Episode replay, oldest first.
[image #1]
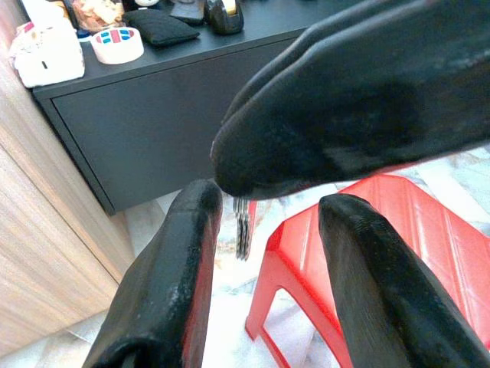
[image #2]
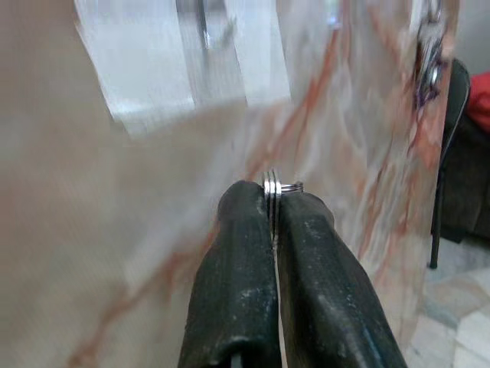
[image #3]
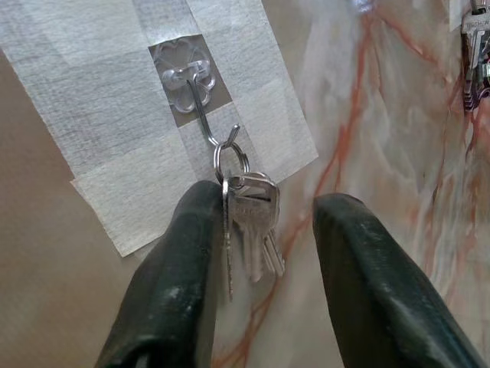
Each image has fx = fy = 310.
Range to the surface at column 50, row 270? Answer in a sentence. The camera sees the surface at column 50, row 270 at a depth of 0.088 metres.
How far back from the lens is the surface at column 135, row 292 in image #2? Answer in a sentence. The camera is separated from the surface at column 135, row 292 in image #2 by 0.125 metres.
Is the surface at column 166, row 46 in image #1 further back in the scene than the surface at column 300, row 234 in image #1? yes
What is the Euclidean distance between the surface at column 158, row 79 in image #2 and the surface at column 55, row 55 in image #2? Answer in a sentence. The distance of the surface at column 158, row 79 in image #2 from the surface at column 55, row 55 in image #2 is about 0.034 metres.
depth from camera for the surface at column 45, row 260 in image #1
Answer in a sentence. The picture puts the surface at column 45, row 260 in image #1 at a depth of 0.537 metres.
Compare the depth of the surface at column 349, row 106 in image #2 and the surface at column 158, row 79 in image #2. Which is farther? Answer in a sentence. Depth comparison of the surface at column 349, row 106 in image #2 and the surface at column 158, row 79 in image #2: the farther is the surface at column 349, row 106 in image #2.
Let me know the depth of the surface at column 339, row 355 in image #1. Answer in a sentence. The picture puts the surface at column 339, row 355 in image #1 at a depth of 0.381 metres.
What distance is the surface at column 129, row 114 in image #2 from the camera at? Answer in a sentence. Seen from the camera, the surface at column 129, row 114 in image #2 lies at a depth of 0.108 metres.
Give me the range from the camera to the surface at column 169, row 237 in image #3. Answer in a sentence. The surface at column 169, row 237 in image #3 is at a depth of 0.076 metres.
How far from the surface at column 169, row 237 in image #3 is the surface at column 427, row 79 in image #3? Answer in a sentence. From the surface at column 427, row 79 in image #3 to the surface at column 169, row 237 in image #3 it is 0.242 metres.
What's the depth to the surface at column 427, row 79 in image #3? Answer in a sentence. The scene depth at the surface at column 427, row 79 in image #3 is 0.235 metres.
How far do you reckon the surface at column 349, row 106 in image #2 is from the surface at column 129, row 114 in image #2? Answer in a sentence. The distance separating the surface at column 349, row 106 in image #2 and the surface at column 129, row 114 in image #2 is roughly 0.170 metres.
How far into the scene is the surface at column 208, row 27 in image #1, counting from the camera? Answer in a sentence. The surface at column 208, row 27 in image #1 has a depth from the camera of 0.690 metres.
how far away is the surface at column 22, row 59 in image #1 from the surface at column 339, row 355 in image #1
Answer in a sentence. The distance from the surface at column 339, row 355 in image #1 to the surface at column 22, row 59 in image #1 is 0.657 metres.
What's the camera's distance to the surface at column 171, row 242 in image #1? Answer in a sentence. The surface at column 171, row 242 in image #1 is at a depth of 0.064 metres.
